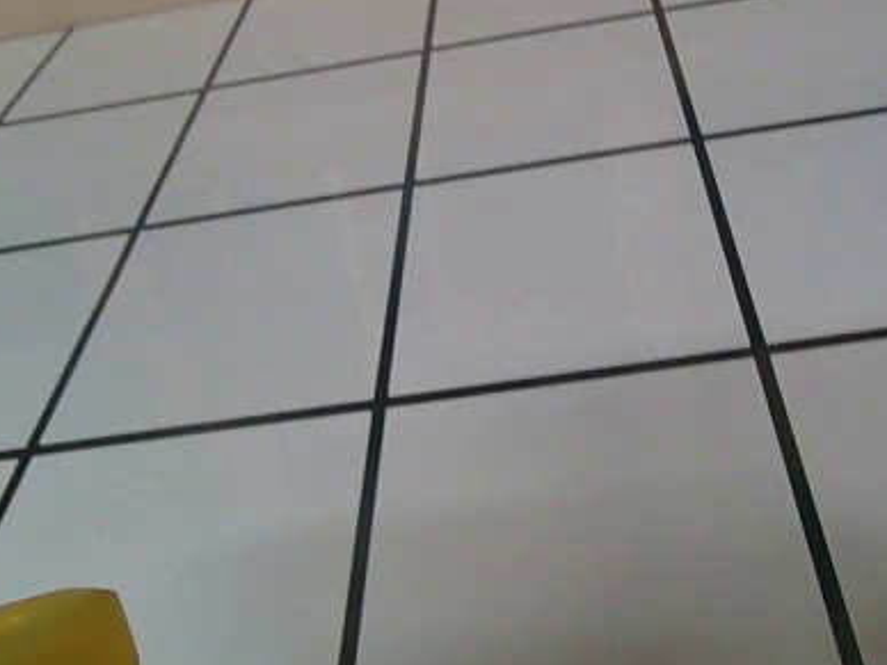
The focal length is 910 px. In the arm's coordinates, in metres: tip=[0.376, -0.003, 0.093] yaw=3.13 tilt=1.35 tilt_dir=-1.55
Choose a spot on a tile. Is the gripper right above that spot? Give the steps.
Tile: at (597, 606)
Spot straight below the gripper: below the picture
Offset right in the picture ~ -0.006 m
Offset up in the picture ~ 0.054 m
Picture right, in the arm's axes = (cos(yaw), sin(yaw)) = (cos(3.13), sin(3.13)) = (-1.000, 0.012)
Picture up, in the arm's axes = (-sin(yaw), cos(yaw)) = (-0.012, -1.000)
Move = offset right * picture right + offset up * picture up = -0.006 * (-1.000, 0.012) + 0.054 * (-0.012, -1.000) = (0.005, -0.054) m
Goal = tip + move = (0.376, -0.003) + (0.005, -0.054) = (0.381, -0.057) m
Length of the move = sqrt(0.005**2 + (-0.054)**2) = 0.054 m
Lined up (within 0.02 m)? 0.054 >= 0.02, so no
